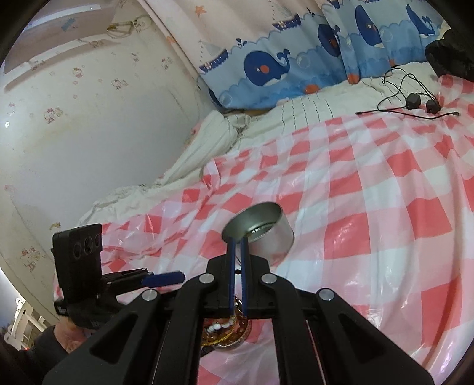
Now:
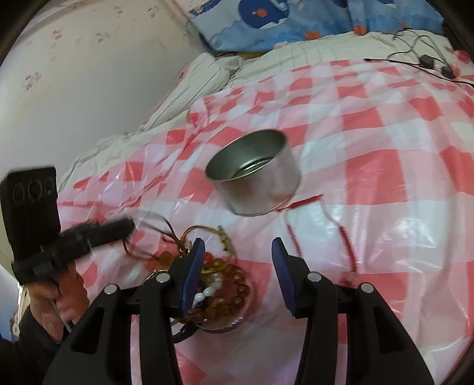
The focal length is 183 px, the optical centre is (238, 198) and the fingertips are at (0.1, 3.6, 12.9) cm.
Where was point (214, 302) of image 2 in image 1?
[226, 331]
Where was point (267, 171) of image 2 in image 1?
[268, 236]
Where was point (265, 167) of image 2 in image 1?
[267, 234]
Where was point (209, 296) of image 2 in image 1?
[224, 327]
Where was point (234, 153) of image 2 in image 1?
[243, 220]
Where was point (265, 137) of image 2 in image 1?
[267, 208]
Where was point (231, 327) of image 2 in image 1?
[235, 344]
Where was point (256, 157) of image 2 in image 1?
[260, 222]
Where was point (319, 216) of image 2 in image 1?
[304, 268]
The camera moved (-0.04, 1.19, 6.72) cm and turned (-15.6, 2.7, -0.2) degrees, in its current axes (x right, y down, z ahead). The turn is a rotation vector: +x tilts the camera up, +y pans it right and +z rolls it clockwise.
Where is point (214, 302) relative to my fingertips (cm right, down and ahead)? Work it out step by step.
In image 1: (226, 331)
Lens distortion: too large to triangulate
Depth by eye ≈ 13.2 cm
Right of the camera ≈ -2.0 cm
Down from the camera ≈ 8.5 cm
From the fingertips = (right, down, depth) - fingertips = (-2.0, 8.5, 13.2) - (0.1, 3.6, 12.9) = (-2.1, 4.9, 0.3) cm
Between the fingers? no
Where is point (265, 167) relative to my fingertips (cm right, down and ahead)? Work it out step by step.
In image 1: (267, 234)
Lens distortion: too large to triangulate
Depth by eye ≈ 15.6 cm
Right of the camera = (x - centre x) × depth / focal length = (265 - 238) × 15.6 / 183 = 2.3 cm
Down from the camera = (y - centre y) × depth / focal length = (167 - 198) × 15.6 / 183 = -2.6 cm
From the fingertips = (right, down, depth) - fingertips = (2.3, -2.6, 15.6) - (0.1, 3.6, 12.9) = (2.2, -6.2, 2.7) cm
Between the fingers? no
